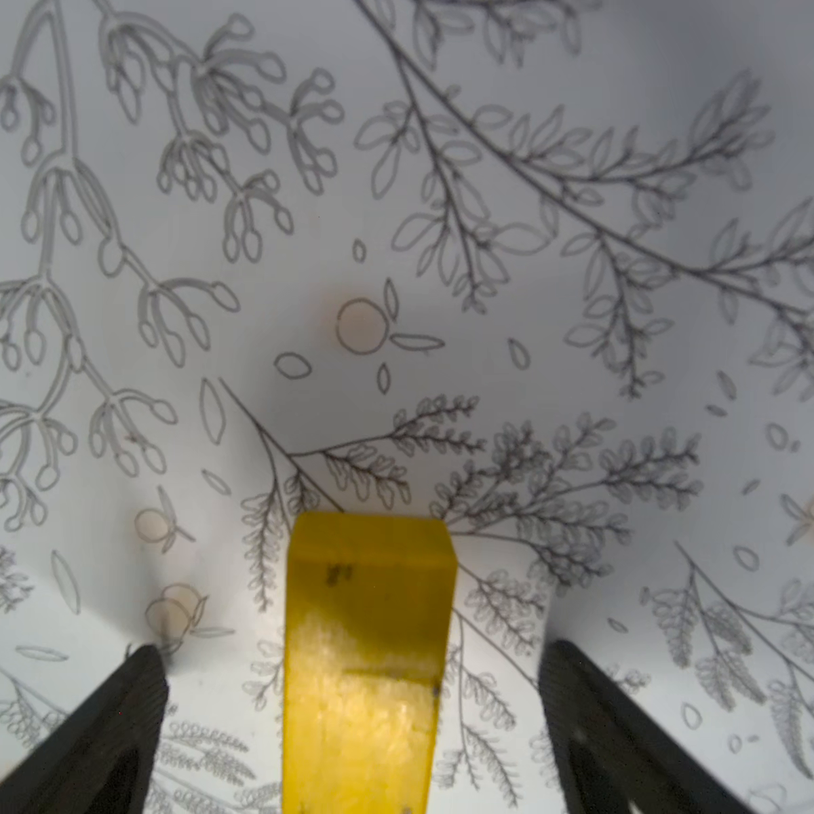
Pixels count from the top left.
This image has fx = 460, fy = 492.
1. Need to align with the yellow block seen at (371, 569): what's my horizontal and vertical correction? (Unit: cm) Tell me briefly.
Approximately 0.4 cm to the right and 3.1 cm up.
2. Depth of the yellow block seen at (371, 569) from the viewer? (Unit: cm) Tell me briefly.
The yellow block seen at (371, 569) sits about 7.6 cm away.
